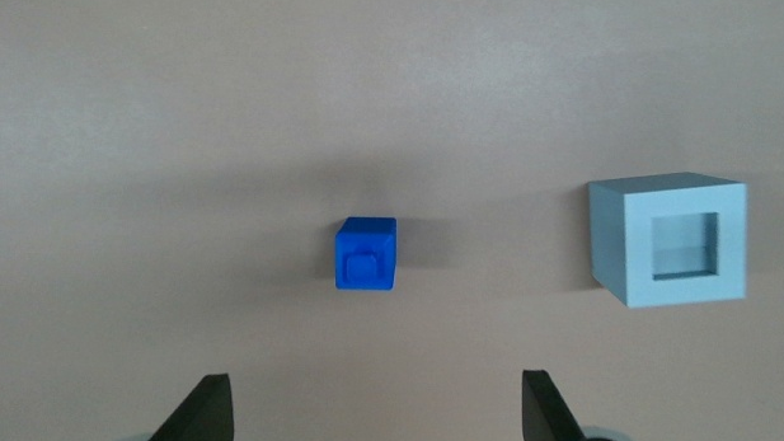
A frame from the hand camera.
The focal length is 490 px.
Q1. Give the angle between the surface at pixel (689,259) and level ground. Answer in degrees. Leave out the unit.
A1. 4

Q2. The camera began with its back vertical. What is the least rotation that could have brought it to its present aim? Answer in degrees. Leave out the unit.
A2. 77

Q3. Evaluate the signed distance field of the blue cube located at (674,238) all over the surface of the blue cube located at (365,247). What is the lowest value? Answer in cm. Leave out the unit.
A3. 16.9

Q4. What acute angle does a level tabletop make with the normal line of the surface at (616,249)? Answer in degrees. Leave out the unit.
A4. 1

